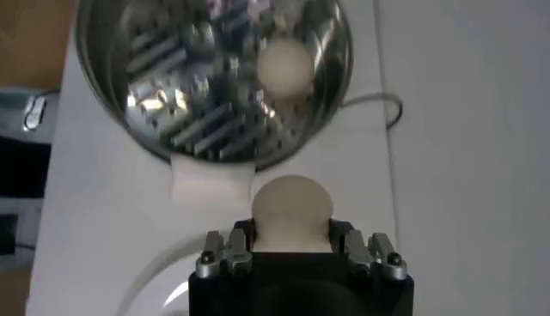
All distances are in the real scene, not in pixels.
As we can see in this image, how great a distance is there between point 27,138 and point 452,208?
1263 millimetres

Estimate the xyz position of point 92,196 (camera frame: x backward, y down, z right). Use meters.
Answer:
(-0.464, 0.061, -0.309)

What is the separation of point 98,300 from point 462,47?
0.947 m

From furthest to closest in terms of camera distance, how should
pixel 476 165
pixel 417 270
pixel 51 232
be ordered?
pixel 476 165 > pixel 417 270 > pixel 51 232

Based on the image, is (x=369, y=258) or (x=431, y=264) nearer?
(x=369, y=258)

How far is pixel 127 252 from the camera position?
456 mm

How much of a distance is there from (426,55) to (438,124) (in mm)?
177

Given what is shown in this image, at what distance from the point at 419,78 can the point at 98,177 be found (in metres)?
0.701

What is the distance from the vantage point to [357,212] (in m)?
0.555

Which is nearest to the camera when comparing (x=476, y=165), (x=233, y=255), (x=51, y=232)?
(x=233, y=255)

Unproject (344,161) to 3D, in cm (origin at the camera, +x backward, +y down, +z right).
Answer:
(-57.4, 0.5, 13.4)

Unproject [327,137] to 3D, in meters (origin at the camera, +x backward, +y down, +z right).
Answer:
(-0.579, -0.044, 0.102)

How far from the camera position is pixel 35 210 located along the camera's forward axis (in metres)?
0.850

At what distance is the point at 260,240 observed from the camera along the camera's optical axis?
21.6 centimetres

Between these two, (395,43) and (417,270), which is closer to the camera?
(417,270)

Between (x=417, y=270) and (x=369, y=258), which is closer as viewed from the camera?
(x=369, y=258)

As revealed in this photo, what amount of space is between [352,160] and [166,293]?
0.417 meters

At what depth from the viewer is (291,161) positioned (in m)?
0.550

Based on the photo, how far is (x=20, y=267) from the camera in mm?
830

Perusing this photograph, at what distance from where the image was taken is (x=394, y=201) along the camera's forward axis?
57.7 cm

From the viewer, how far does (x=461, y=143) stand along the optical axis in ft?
2.117

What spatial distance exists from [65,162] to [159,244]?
8.23 inches

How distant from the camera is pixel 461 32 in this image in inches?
28.49
